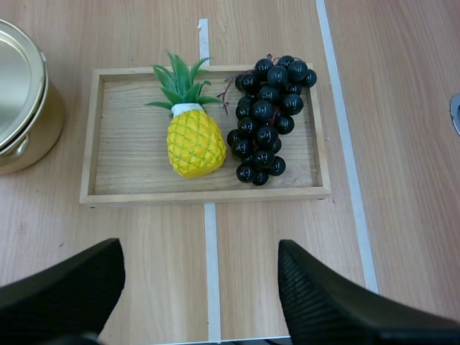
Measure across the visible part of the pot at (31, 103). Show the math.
Real span ≈ 12.6 cm
Opposite edges: (31, 40), (31, 164)
Span in the image = 164 - 40 = 124 px
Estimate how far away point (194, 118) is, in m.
0.26
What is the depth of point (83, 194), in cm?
28.4
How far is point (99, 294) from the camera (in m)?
0.10
